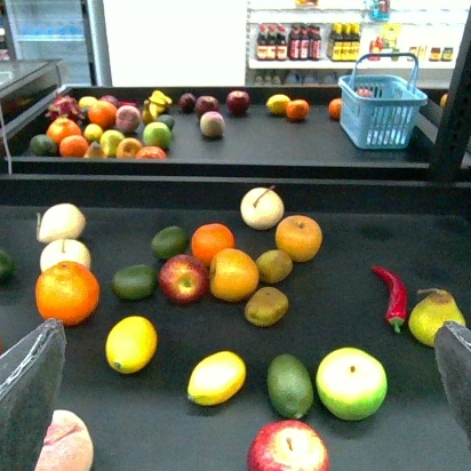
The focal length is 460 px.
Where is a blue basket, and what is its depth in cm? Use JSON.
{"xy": [381, 103], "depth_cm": 134.0}
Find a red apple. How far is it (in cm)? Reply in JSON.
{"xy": [287, 462], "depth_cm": 45.5}
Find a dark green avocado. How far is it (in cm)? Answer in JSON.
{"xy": [289, 384], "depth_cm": 55.4}
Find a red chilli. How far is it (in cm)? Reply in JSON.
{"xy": [393, 293], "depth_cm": 73.9}
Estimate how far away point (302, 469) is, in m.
0.451
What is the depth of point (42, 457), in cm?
45.3
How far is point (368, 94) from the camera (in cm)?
159.9
